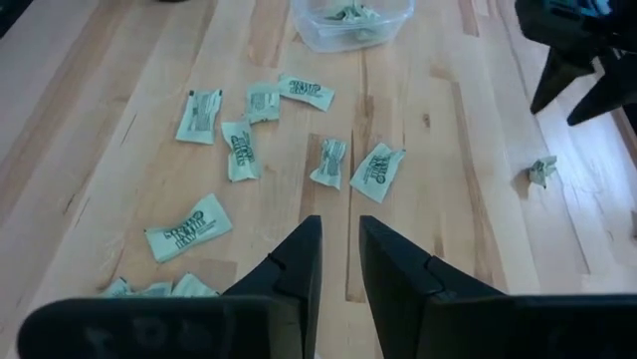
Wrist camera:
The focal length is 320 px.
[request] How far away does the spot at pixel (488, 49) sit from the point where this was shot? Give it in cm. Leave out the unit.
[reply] 43.3
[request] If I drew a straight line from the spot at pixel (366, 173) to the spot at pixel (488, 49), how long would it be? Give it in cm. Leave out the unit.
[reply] 27.9
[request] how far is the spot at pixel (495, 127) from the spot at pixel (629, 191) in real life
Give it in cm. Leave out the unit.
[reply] 15.8
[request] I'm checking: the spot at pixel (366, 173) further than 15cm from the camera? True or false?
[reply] True.
